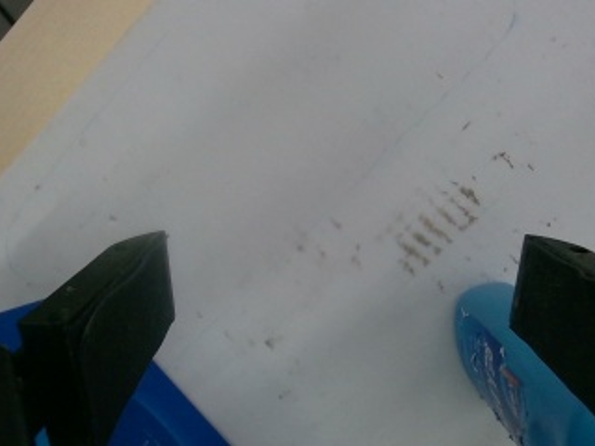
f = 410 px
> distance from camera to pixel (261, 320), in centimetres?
30.5 cm.
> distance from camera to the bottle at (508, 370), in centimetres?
18.8 cm.
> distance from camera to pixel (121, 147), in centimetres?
31.2 cm.
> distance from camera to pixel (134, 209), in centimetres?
31.3 cm.
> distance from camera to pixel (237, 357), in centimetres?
30.9 cm.
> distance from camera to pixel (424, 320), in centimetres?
28.9 cm.
